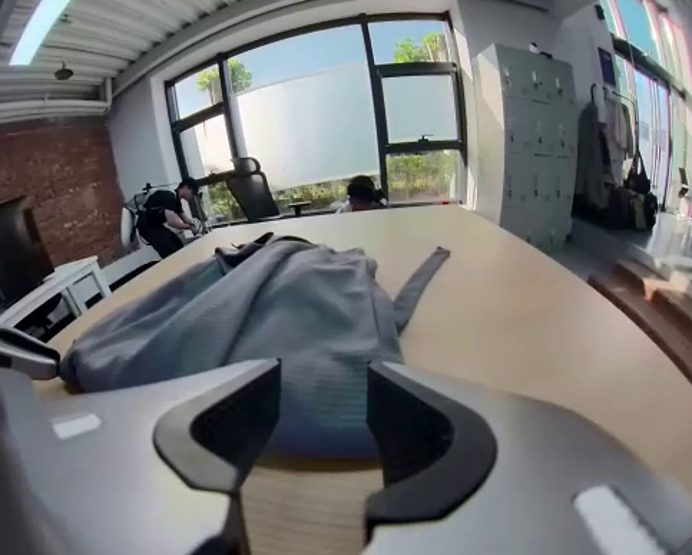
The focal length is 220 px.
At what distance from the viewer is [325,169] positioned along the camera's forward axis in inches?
86.94

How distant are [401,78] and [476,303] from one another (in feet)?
8.134

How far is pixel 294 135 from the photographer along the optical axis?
202.9cm

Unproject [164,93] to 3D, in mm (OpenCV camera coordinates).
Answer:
(-2248, -2280, 1597)

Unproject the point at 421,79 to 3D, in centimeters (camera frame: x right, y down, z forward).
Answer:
(81.7, -196.5, 163.4)

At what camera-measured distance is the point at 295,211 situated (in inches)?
76.37

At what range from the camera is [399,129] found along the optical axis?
1.923 m

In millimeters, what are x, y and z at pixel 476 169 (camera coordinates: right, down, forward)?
(1286, -1013, 1801)

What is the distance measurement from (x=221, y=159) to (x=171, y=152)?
709 millimetres

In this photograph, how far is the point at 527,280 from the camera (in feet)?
0.932

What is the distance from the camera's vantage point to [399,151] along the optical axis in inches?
79.48

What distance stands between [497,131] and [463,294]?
6.120 feet

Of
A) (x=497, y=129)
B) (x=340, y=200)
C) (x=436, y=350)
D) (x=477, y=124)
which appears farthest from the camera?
(x=340, y=200)

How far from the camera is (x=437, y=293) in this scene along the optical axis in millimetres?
290

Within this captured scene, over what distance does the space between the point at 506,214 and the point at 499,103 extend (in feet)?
2.871

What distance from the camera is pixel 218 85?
169.4 centimetres

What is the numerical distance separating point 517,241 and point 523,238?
173.8 cm

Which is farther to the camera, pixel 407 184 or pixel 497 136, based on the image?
pixel 407 184

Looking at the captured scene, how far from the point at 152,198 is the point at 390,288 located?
2.311 metres

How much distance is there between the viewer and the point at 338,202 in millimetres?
2406

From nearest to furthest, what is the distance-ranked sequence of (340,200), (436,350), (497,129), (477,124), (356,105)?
(436,350) < (497,129) < (477,124) < (356,105) < (340,200)

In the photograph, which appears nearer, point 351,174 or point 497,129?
point 497,129
